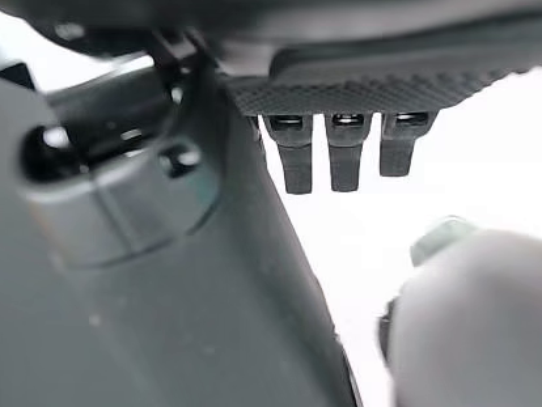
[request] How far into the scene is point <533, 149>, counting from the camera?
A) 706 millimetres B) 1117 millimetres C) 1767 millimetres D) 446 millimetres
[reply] D) 446 millimetres
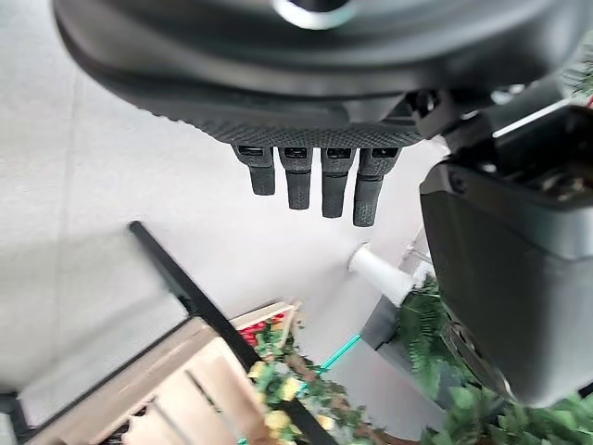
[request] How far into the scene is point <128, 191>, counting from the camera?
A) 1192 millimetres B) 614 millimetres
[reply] B) 614 millimetres
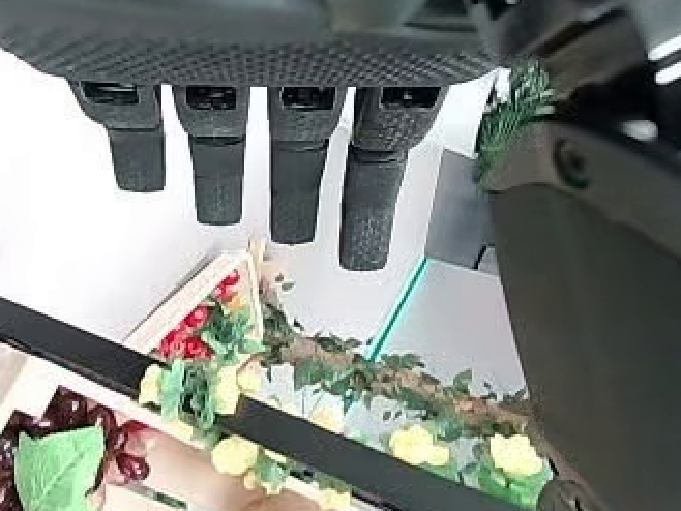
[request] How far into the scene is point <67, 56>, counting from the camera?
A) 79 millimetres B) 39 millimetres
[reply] A) 79 millimetres
